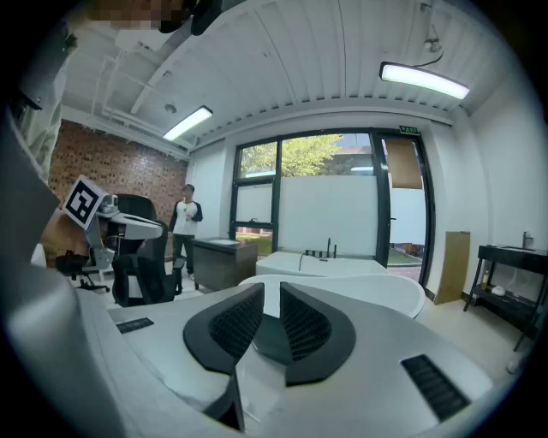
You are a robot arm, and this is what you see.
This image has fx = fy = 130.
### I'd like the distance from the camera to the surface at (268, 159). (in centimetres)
318.9 centimetres

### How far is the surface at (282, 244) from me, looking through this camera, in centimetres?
290.0 centimetres

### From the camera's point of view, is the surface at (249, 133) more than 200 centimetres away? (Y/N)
Y

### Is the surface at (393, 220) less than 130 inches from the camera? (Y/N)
Y

